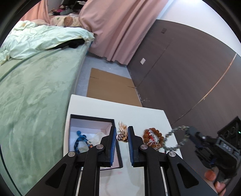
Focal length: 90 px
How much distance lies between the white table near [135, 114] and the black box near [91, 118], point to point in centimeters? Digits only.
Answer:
19.6
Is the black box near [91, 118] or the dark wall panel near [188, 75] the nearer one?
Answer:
black box
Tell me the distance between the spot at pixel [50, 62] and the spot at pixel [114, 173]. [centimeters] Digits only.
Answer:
51.2
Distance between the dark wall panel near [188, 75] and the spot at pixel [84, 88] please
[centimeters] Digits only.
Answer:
103.5
